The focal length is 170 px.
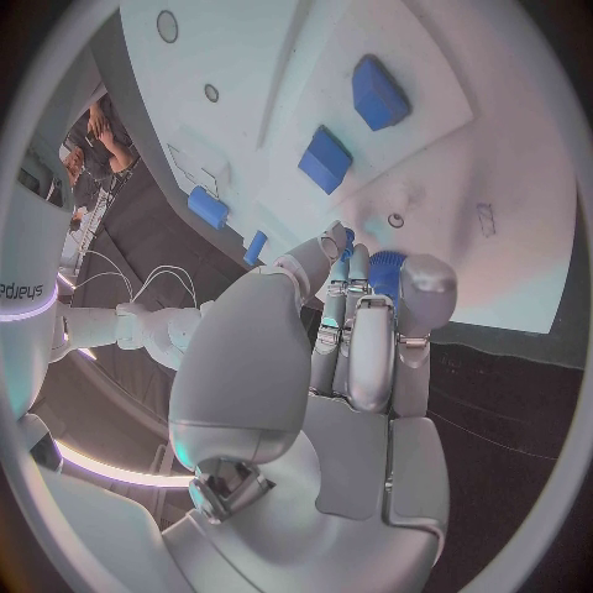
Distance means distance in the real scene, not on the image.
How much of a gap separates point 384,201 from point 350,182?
0.02 m

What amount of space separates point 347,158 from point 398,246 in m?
0.07

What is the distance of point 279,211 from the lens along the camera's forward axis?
162mm

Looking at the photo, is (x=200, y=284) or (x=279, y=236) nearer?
(x=279, y=236)

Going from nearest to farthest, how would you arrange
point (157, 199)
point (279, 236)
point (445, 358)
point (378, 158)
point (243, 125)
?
point (378, 158), point (243, 125), point (279, 236), point (445, 358), point (157, 199)

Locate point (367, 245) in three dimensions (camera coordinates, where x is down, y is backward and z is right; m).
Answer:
(-0.035, -0.130, 0.056)

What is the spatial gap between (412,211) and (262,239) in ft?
0.54

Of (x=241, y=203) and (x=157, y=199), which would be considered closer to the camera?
(x=241, y=203)

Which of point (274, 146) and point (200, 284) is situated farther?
point (200, 284)

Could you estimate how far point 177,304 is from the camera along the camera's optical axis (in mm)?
1019

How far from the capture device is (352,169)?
78 millimetres

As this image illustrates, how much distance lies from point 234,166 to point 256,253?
88 mm

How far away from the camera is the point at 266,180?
135mm

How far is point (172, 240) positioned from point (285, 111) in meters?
1.37

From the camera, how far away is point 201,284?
105.6 cm

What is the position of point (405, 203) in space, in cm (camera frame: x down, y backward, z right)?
(-4.4, -8.0, 6.1)

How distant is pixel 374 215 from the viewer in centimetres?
10.2

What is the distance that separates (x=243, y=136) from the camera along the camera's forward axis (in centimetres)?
9.6

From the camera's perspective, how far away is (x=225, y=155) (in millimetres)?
129

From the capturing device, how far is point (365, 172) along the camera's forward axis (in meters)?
0.07

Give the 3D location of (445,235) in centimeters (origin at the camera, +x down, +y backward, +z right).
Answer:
(-3.1, -7.8, 8.9)

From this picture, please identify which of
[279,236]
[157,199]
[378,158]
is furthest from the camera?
[157,199]

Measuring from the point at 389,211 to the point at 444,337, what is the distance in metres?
0.21
